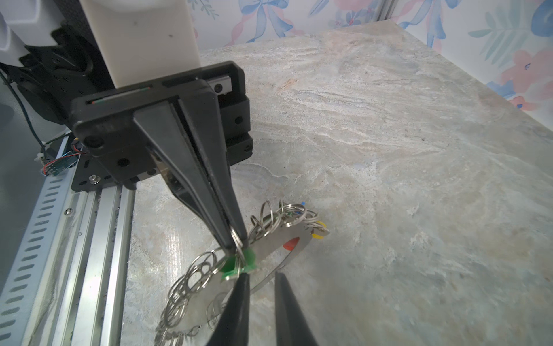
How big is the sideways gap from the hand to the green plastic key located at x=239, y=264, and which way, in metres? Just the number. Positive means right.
-0.010
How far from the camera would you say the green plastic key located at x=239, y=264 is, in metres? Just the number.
0.094
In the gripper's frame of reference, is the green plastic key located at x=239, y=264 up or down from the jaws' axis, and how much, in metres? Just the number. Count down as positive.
-0.008
